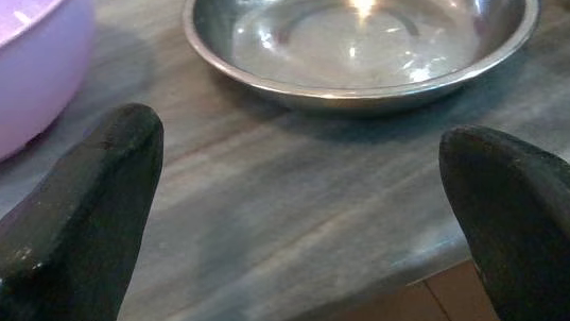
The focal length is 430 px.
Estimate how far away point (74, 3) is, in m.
0.158
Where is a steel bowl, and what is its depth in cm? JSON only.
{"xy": [348, 19], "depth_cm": 22.5}
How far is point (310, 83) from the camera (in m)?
0.193
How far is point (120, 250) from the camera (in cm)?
7.5
